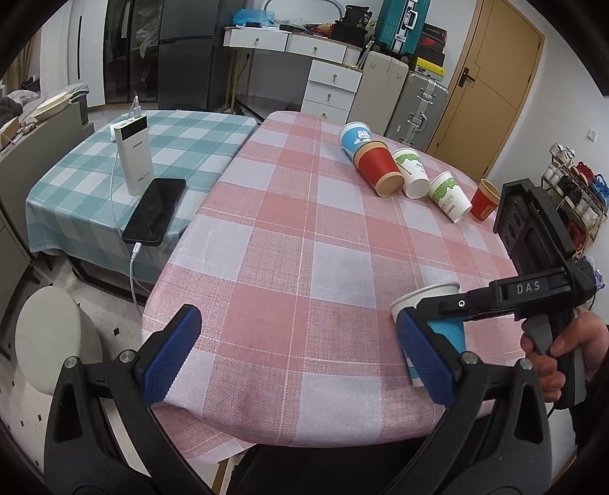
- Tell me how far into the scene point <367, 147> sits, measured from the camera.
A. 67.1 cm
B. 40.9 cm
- B. 40.9 cm
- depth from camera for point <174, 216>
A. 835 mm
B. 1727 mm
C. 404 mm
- C. 404 mm
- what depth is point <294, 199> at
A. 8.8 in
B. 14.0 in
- B. 14.0 in
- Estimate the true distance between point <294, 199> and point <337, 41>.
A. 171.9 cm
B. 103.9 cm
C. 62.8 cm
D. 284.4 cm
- A. 171.9 cm
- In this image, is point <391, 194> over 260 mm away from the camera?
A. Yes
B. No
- A. Yes
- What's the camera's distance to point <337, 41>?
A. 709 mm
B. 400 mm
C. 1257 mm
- C. 1257 mm
